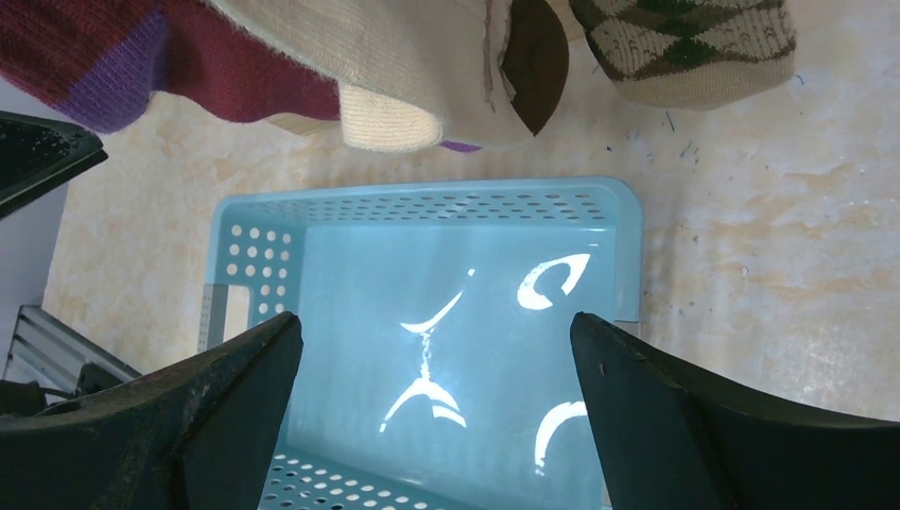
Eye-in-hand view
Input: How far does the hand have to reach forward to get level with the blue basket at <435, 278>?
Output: 0.127 meters.
